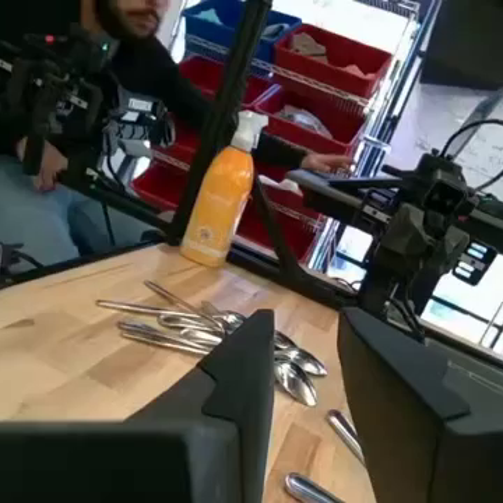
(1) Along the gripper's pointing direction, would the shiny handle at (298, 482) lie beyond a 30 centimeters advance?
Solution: No.
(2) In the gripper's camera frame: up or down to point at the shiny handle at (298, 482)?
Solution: down
